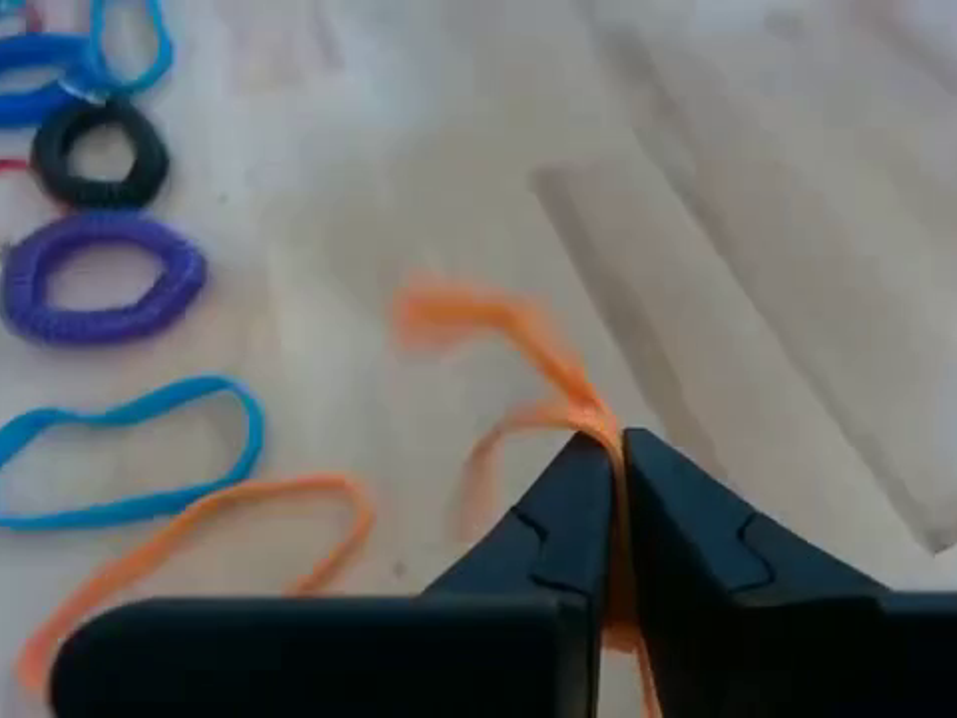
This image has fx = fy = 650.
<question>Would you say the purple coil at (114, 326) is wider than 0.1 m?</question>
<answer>nope</answer>
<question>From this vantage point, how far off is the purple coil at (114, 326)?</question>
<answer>0.185 m</answer>
